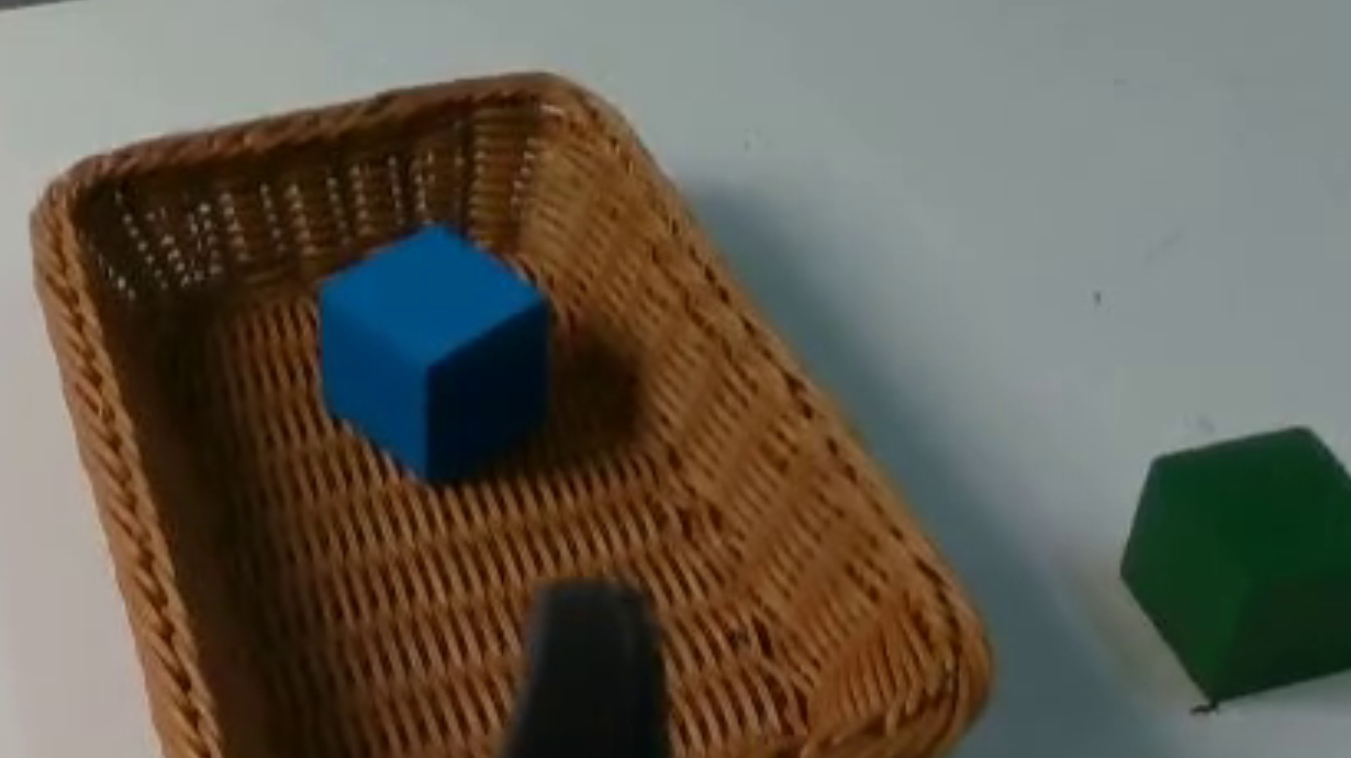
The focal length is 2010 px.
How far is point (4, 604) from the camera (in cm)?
59.5
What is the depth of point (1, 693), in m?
0.569
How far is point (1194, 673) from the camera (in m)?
0.563
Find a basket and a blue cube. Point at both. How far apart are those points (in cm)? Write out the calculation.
Basket: pixel (331, 604), depth ≈ 58.2 cm
Blue cube: pixel (433, 331), depth ≈ 59.4 cm
Gap in the image plane ≈ 8.3 cm
Depth gap = 59.4 - 58.2 = 1.2 cm
Total distance = sqrt(gap in the image plane^2 + depth gap^2) = sqrt(8.3^2 + 1.2^2) = 8.4 cm
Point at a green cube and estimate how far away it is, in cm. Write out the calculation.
Location: (1266, 565)
Opposite edges: (1234, 441), (1296, 681)
Size in the image = sqrt((1296 - 1234)^2 + (681 - 441)^2) = 248 px
Actual size ≈ 6.6 cm
Depth = focal length * actual size / size in the image = 2010 * 6.6 / 248 = 53.5 cm
